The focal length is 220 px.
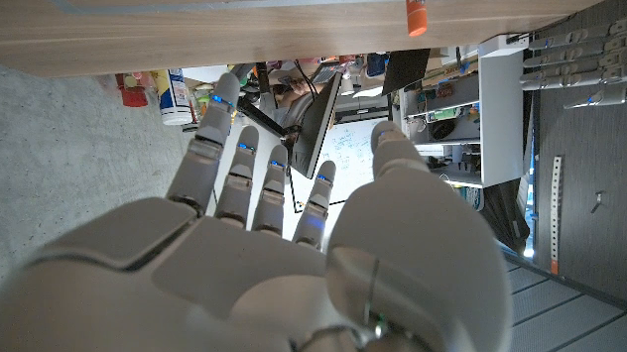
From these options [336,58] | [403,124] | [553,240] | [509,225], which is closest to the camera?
[336,58]

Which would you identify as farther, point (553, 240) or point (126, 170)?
point (553, 240)

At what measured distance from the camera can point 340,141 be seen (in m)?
2.29

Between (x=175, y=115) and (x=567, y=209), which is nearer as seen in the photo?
(x=175, y=115)

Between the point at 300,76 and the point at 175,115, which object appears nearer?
the point at 175,115

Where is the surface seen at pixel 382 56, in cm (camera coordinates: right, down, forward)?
(32.9, -53.2, 107.6)

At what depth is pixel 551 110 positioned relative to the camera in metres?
1.67

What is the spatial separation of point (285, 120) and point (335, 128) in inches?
28.54

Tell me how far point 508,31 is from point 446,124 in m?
1.73

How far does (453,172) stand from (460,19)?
194.2cm

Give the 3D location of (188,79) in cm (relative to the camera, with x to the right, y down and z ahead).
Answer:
(-61.7, -43.6, 107.7)

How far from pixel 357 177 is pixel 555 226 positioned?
5.163 feet

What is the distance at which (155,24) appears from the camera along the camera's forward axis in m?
0.40

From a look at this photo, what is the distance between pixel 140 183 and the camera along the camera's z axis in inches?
34.52

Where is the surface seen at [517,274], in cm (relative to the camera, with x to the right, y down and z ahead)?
(178.7, 79.9, 194.9)

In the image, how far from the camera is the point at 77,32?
14.96 inches

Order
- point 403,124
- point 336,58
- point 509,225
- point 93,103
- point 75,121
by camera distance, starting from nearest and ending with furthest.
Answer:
point 75,121
point 93,103
point 336,58
point 509,225
point 403,124

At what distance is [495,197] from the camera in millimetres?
2166

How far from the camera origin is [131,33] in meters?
0.41

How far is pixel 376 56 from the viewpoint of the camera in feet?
3.51

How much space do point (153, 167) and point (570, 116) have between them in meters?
2.60

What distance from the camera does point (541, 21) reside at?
723 millimetres

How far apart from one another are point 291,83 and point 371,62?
48.3 centimetres
